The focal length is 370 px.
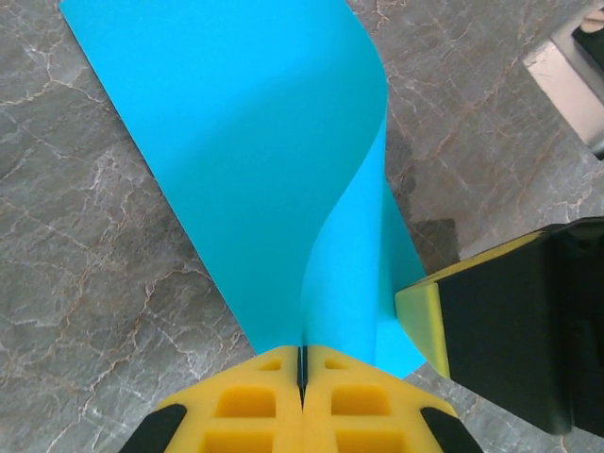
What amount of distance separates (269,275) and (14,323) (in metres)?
0.087

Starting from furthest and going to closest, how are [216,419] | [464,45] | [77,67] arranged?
1. [464,45]
2. [77,67]
3. [216,419]

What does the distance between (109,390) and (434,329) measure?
0.117 metres

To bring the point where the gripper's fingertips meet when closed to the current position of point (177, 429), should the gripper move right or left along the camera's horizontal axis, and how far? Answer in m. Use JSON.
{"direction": "left", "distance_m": 0.020}

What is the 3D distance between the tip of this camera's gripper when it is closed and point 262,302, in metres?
0.055

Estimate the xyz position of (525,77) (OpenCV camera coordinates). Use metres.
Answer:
(0.126, -0.083, 0.203)

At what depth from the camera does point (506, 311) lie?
114 mm

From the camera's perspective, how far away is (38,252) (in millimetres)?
124

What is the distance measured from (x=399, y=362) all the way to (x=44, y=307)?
143 mm

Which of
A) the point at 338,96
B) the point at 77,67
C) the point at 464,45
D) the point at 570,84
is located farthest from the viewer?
the point at 464,45

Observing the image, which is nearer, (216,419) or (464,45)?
(216,419)

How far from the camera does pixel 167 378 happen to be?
135 mm

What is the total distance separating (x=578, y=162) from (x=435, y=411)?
0.218 m

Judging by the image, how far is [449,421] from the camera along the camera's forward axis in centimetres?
5.9

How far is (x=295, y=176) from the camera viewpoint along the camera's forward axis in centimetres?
15.3

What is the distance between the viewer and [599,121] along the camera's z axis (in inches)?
4.10

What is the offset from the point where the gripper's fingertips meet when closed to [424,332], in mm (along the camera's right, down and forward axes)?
(47, 5, 47)

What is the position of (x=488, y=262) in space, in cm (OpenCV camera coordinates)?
(6.0, 1.1, 11.7)

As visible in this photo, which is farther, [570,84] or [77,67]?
[77,67]

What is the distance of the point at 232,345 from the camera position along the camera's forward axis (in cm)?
14.4

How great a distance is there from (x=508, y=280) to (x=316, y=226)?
7.2 cm

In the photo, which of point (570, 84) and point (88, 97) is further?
point (88, 97)

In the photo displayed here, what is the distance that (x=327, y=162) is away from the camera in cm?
15.8

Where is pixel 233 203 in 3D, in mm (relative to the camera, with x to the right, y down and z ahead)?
(-25, -9, 144)

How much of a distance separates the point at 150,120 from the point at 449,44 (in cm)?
15.0

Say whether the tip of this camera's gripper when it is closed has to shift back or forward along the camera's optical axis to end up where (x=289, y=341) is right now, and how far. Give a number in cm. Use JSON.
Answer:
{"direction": "forward", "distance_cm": 5.5}

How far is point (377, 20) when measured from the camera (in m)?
0.172
